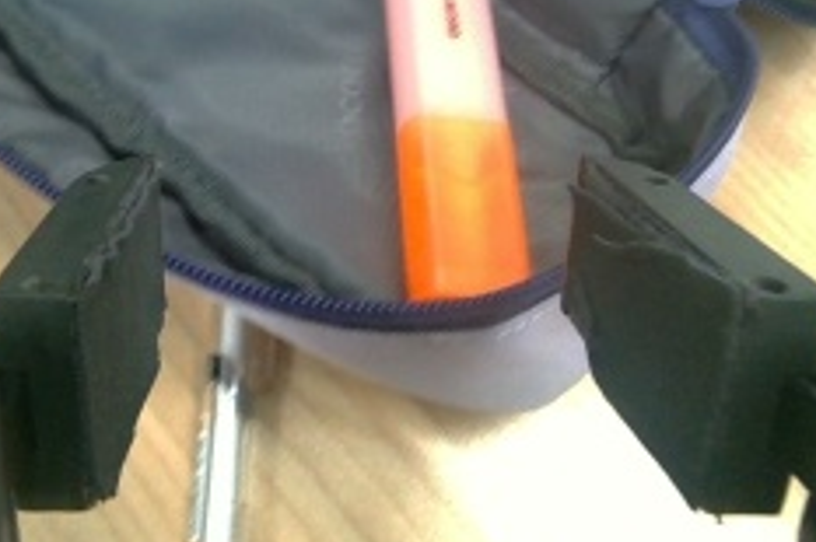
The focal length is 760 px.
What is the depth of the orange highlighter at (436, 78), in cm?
17.4
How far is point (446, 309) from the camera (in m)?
0.119
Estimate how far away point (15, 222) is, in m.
0.185
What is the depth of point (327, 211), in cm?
17.5
